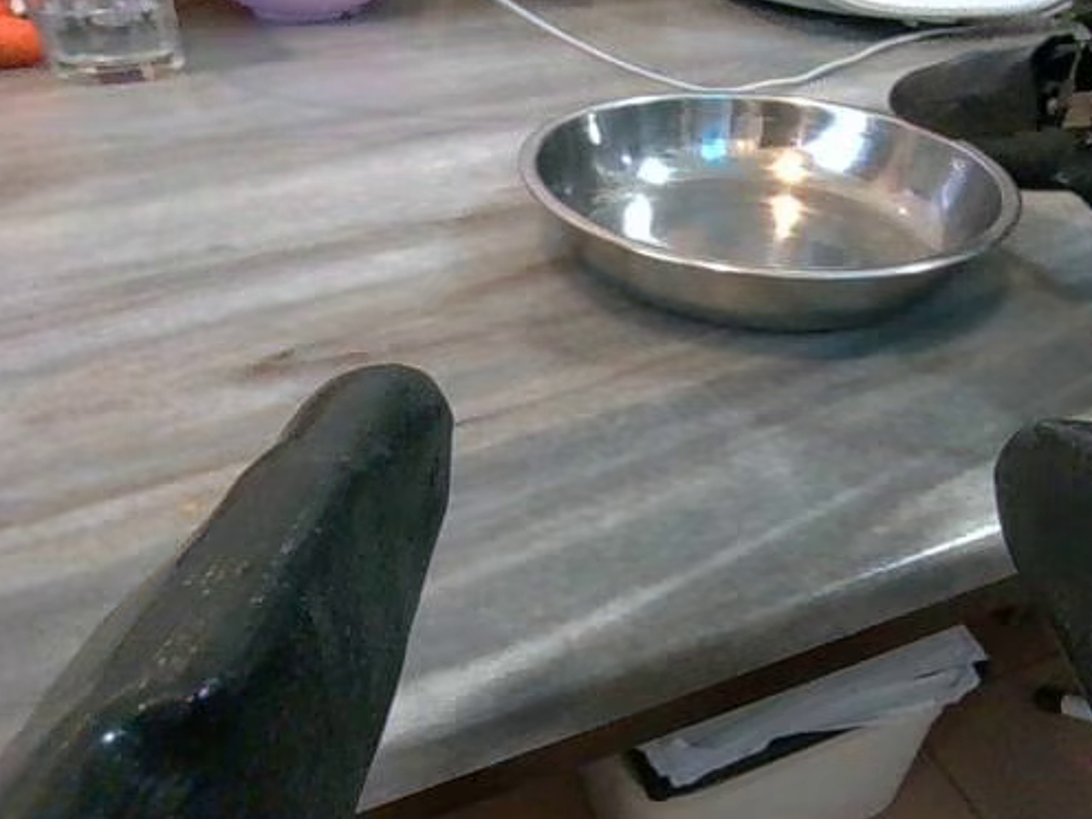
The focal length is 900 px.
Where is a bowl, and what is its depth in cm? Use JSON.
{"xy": [751, 212], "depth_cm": 31.7}
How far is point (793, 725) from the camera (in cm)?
69.5
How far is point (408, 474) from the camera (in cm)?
8.7
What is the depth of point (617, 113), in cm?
32.2
